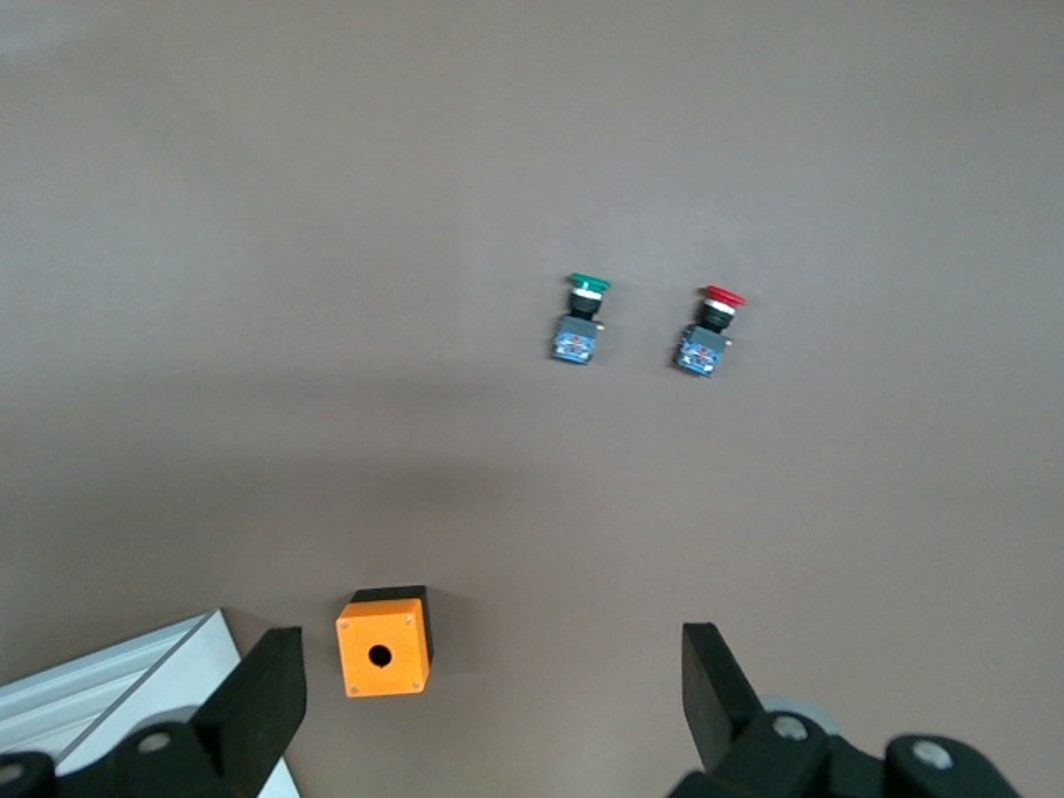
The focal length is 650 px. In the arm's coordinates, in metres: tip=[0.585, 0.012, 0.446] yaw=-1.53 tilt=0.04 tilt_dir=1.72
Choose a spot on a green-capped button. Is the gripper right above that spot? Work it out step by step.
Green-capped button: pixel (581, 318)
Where the gripper would land: (540, 407)
Error right in the image ≈ 0.038 m
Error up in the image ≈ 0.083 m
Image right, in the arm's axes = (cos(yaw), sin(yaw)) = (cos(-1.53), sin(-1.53)) = (0.041, -0.999)
Image up, in the arm's axes = (-sin(yaw), cos(yaw)) = (0.999, 0.041)
Move = error right × image right + error up × image up = 0.038 × (0.041, -0.999) + 0.083 × (0.999, 0.041) = (0.084, -0.035) m
Target = tip + move = (0.585, 0.012) + (0.084, -0.035) = (0.669, -0.023) m
Distance to move = √(0.084² + (-0.035)²) = 0.091 m
Lined up (within 0.02 m)? 0.091 ≥ 0.02, so no
